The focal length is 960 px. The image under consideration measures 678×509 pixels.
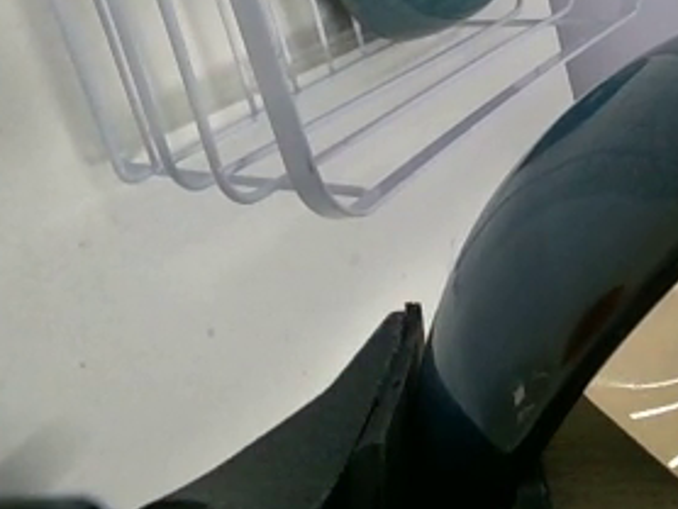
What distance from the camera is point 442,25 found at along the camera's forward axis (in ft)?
1.507

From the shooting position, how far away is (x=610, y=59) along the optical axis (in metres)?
0.717

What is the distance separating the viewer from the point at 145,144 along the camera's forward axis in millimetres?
375

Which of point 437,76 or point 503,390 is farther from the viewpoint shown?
point 437,76

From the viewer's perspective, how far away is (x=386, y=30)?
1.505ft

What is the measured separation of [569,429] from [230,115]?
0.333 m

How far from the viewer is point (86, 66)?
356mm

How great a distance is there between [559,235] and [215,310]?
1.004 feet

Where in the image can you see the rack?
(215, 20)

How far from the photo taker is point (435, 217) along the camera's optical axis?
1.760 ft

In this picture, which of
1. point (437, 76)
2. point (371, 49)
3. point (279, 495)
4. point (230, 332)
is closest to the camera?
point (279, 495)

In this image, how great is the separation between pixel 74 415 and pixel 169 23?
0.463ft

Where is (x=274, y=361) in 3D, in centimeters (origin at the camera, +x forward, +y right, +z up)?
(42.7, -2.6, -4.6)

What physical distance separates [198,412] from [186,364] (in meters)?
0.021

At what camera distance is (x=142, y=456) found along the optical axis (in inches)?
14.48

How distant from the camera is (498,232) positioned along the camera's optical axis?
11.5 centimetres

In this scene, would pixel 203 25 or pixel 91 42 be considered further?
pixel 203 25

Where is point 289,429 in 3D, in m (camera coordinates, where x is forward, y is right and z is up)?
(0.100, -0.005, -0.018)
